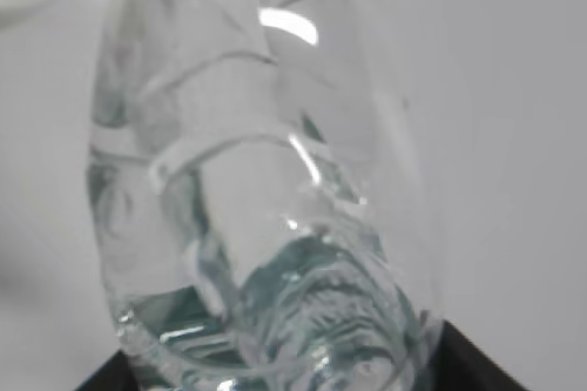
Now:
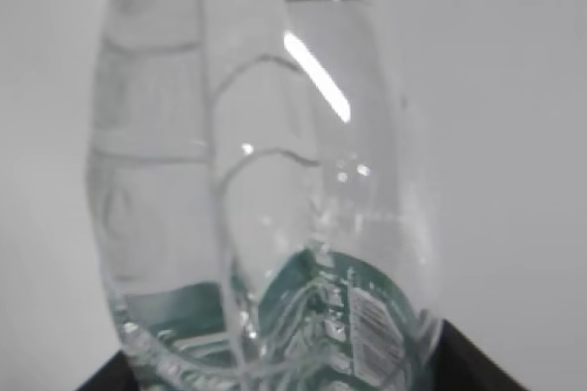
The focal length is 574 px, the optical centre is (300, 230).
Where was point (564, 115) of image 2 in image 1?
out of view
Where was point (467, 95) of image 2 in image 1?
[527, 17]
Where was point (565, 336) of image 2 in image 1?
out of view
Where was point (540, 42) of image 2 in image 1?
out of view
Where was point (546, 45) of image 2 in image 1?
out of view
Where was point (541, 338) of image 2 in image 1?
out of view
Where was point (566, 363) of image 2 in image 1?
out of view
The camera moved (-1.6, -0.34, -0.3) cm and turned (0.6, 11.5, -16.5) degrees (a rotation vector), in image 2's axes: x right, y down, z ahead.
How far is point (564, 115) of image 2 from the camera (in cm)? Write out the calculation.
In image 1: out of view, so can't triangulate
Depth by eye: about 40.4 cm
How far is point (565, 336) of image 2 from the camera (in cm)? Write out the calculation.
In image 1: out of view, so can't triangulate
Depth by eye: about 36.9 cm
